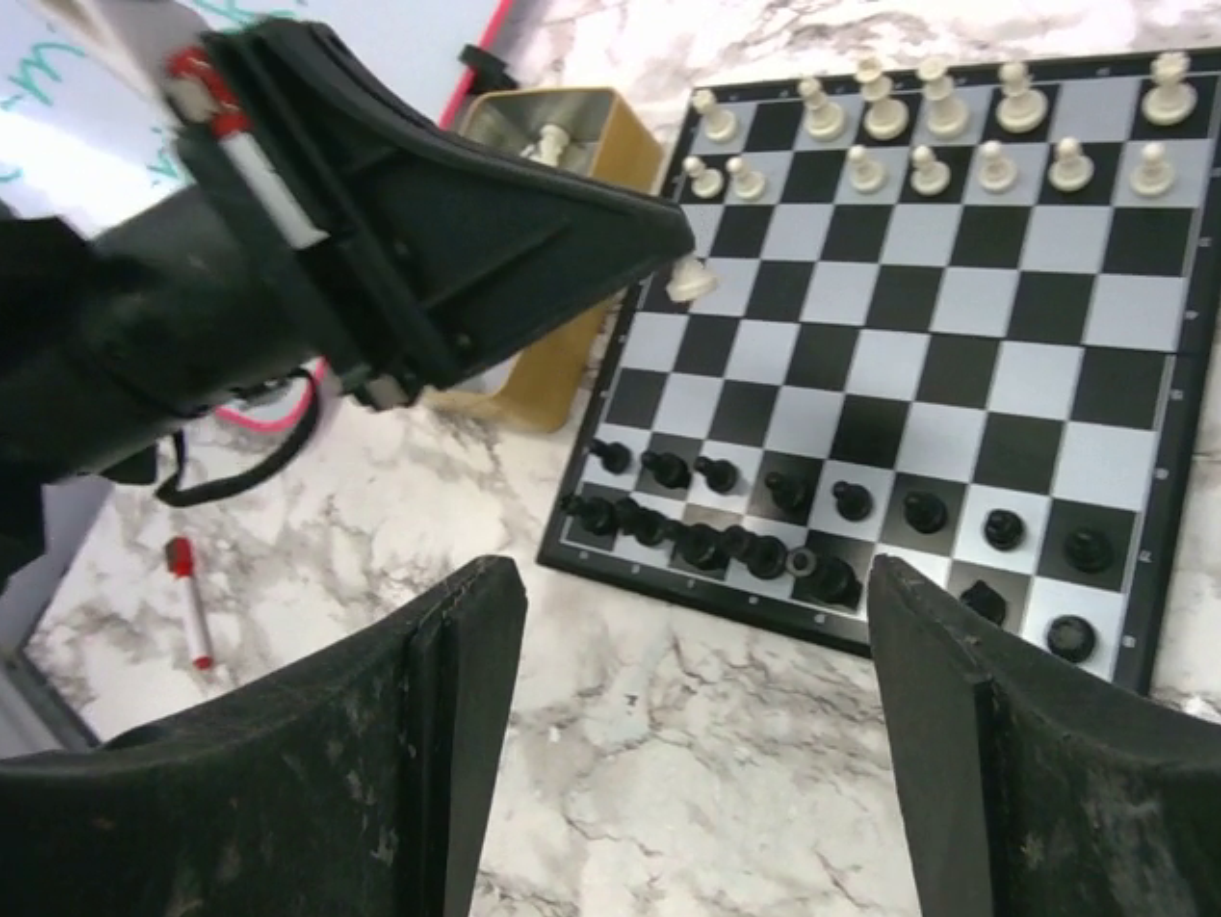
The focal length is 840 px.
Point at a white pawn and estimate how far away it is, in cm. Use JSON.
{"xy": [946, 110], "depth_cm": 38.5}
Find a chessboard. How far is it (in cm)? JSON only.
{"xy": [917, 395], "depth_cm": 36.0}
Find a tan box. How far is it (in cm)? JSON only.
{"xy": [520, 395], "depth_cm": 43.6}
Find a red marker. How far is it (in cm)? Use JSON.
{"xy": [180, 553], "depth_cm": 57.7}
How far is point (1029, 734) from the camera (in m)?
0.072
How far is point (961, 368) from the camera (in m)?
0.355
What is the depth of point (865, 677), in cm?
35.1
